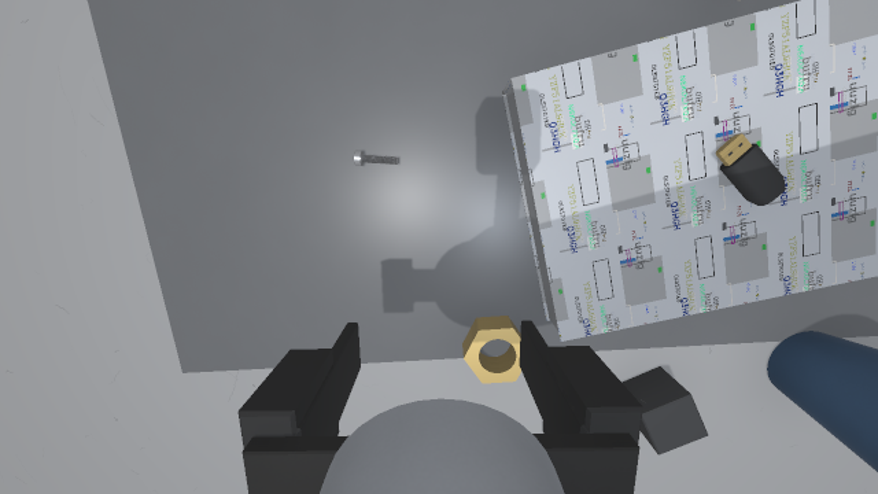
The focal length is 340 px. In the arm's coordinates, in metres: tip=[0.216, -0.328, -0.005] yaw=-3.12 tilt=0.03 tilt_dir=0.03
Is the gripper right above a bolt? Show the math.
Bolt: pixel (372, 159)
Where the gripper would land: (442, 292)
Gap right in the image ≈ -0.042 m
Gap up in the image ≈ 0.089 m
Image right, in the arm's axes = (cos(yaw), sin(yaw)) = (cos(-3.12), sin(-3.12)) = (-1.000, -0.022)
Image up, in the arm's axes = (-sin(yaw), cos(yaw)) = (0.022, -1.000)
Move = gap right × image right + gap up × image up = -0.042 × (-1.000, -0.022) + 0.089 × (0.022, -1.000) = (0.044, -0.088) m
New position = tip + move = (0.216, -0.328) + (0.044, -0.088) = (0.260, -0.416) m
Length of the move = √(0.044² + (-0.088)²) = 0.098 m
Lined up (within 0.02 m)? 0.098 ≥ 0.02, so no
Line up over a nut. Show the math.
Nut: pixel (493, 365)
Where the gripper would land: (442, 292)
Gap right in the image ≈ 0.035 m
Gap up in the image ≈ -0.050 m
Image right, in the arm's axes = (cos(yaw), sin(yaw)) = (cos(-3.12), sin(-3.12)) = (-1.000, -0.022)
Image up, in the arm's axes = (-sin(yaw), cos(yaw)) = (0.022, -1.000)
Move = gap right × image right + gap up × image up = 0.035 × (-1.000, -0.022) + (-0.050) × (0.022, -1.000) = (-0.036, 0.049) m
New position = tip + move = (0.216, -0.328) + (-0.036, 0.049) = (0.180, -0.279) m
Length of the move = √((-0.036)² + 0.049²) = 0.061 m
Lined up to begin with (within 0.02 m)? 0.061 ≥ 0.02, so no
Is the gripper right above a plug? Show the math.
Plug: pixel (751, 170)
Where the gripper would land: (442, 292)
Gap right in the image ≈ 0.160 m
Gap up in the image ≈ 0.080 m
Image right, in the arm's axes = (cos(yaw), sin(yaw)) = (cos(-3.12), sin(-3.12)) = (-1.000, -0.022)
Image up, in the arm's axes = (-sin(yaw), cos(yaw)) = (0.022, -1.000)
Move = gap right × image right + gap up × image up = 0.160 × (-1.000, -0.022) + 0.080 × (0.022, -1.000) = (-0.158, -0.084) m
New position = tip + move = (0.216, -0.328) + (-0.158, -0.084) = (0.058, -0.412) m
Length of the move = √((-0.158)² + (-0.084)²) = 0.179 m
Lined up (within 0.02 m)? 0.179 ≥ 0.02, so no
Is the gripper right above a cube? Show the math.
Cube: pixel (666, 410)
Where the gripper would land: (442, 292)
Gap right in the image ≈ 0.142 m
Gap up in the image ≈ -0.067 m
Image right, in the arm's axes = (cos(yaw), sin(yaw)) = (cos(-3.12), sin(-3.12)) = (-1.000, -0.022)
Image up, in the arm's axes = (-sin(yaw), cos(yaw)) = (0.022, -1.000)
Move = gap right × image right + gap up × image up = 0.142 × (-1.000, -0.022) + (-0.067) × (0.022, -1.000) = (-0.143, 0.064) m
New position = tip + move = (0.216, -0.328) + (-0.143, 0.064) = (0.073, -0.264) m
Length of the move = √((-0.143)² + 0.064²) = 0.157 m
Lined up (within 0.02 m)? 0.157 ≥ 0.02, so no
